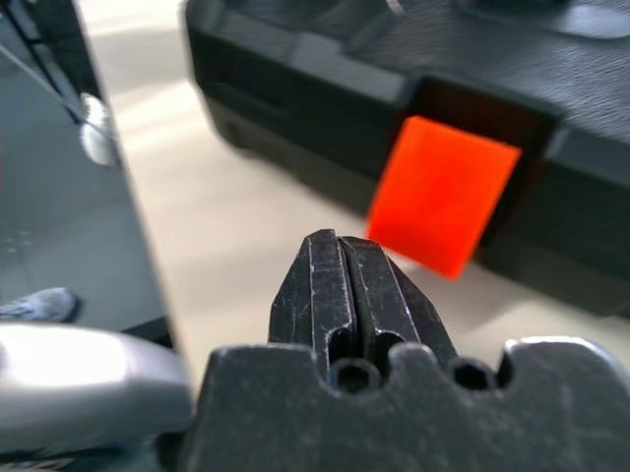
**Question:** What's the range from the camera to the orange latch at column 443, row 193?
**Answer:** 10.6 centimetres

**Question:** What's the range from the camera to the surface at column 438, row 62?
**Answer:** 11.0 centimetres

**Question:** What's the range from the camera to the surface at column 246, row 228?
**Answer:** 14.9 centimetres

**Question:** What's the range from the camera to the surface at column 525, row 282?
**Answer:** 12.4 centimetres

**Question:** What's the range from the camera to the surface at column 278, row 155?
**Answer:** 15.1 centimetres

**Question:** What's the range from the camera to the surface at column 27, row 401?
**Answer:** 28.2 centimetres

